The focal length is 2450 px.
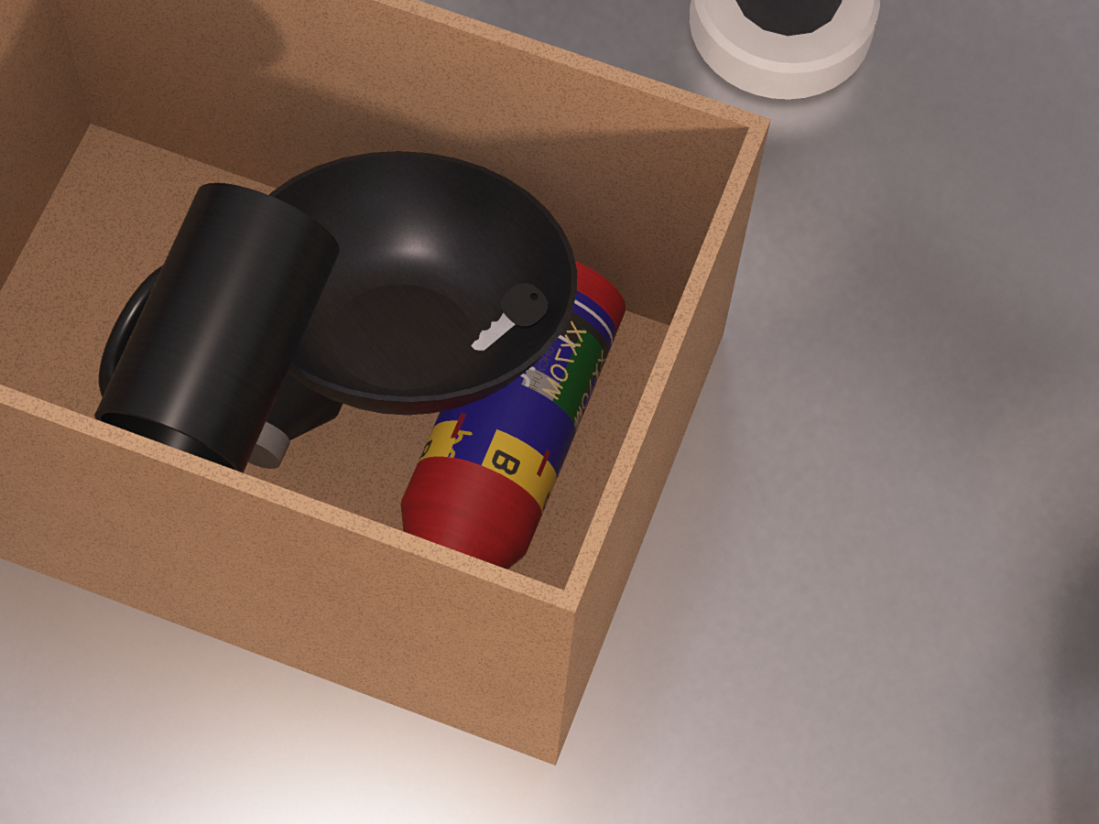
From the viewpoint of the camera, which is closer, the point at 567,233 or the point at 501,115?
the point at 501,115

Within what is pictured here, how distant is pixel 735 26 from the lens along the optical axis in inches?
54.13

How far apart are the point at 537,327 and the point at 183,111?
0.256m

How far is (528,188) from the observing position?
1255 millimetres

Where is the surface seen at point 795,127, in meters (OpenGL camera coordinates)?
(0.139, 0.161, -1.389)

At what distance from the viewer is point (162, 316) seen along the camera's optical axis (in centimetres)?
107.8

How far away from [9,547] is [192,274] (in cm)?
23.6

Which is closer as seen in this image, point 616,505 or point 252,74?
point 616,505

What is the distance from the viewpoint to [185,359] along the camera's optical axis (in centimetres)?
106.6

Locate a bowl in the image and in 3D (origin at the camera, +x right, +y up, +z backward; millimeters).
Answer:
(425, 280), at (-63, 66, -1239)

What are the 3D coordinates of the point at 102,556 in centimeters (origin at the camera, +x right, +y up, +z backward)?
(-21.8, -7.0, -119.7)

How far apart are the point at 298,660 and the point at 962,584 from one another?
1.132 feet

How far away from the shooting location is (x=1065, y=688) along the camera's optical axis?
1.253 meters

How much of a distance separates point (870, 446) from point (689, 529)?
110 mm

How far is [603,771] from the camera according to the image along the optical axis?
1226 mm

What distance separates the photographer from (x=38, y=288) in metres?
1.326

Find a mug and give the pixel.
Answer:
[216,325]

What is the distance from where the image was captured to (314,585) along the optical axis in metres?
1.119
